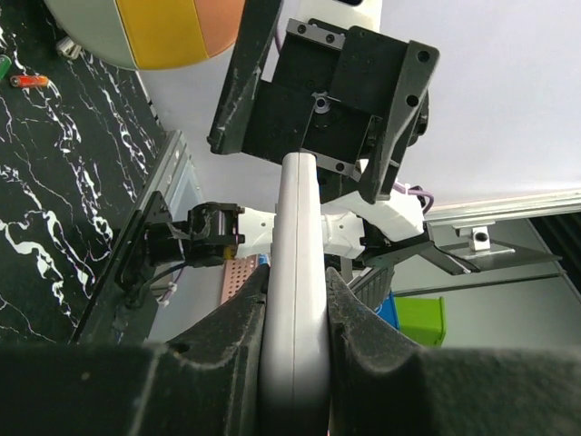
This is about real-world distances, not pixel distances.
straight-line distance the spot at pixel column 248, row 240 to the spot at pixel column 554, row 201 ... 75.8 centimeters
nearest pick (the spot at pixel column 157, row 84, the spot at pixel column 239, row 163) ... The spot at pixel column 157, row 84
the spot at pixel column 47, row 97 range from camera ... 43.1 centimeters
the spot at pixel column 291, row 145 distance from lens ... 26.6 centimeters
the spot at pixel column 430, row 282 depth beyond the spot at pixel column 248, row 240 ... 275.9 centimeters
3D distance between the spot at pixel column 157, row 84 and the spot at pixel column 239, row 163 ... 22.7 centimeters
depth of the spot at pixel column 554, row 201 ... 89.4 centimeters
